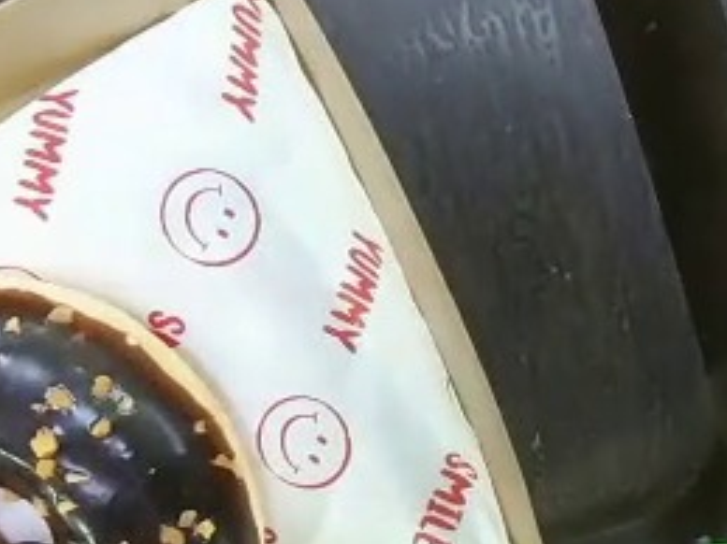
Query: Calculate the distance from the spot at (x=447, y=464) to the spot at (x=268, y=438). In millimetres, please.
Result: Around 30 millimetres.
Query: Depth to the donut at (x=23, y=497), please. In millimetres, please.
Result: 158 millimetres or so.
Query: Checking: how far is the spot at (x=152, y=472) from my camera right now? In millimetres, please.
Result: I'd estimate 154 millimetres.
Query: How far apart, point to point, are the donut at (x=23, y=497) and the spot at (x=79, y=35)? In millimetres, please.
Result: That's roughly 76 millimetres.
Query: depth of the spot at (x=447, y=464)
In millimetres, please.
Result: Approximately 166 millimetres.
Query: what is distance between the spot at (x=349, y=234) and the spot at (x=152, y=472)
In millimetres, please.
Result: My estimate is 48 millimetres.
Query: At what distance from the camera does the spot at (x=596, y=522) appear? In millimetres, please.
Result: Roughly 216 millimetres.
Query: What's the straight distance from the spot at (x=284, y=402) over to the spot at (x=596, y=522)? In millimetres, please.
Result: Looks like 91 millimetres.
